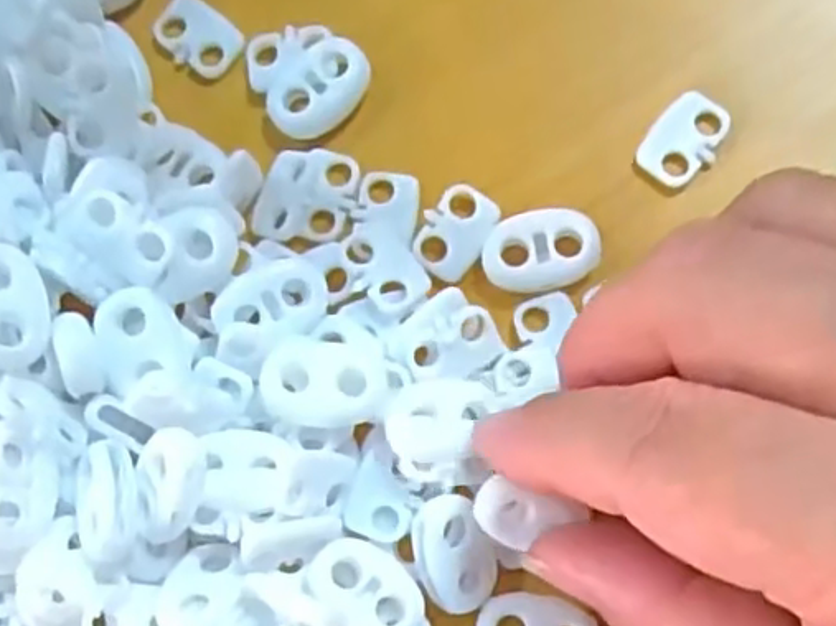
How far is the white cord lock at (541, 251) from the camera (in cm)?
18.4
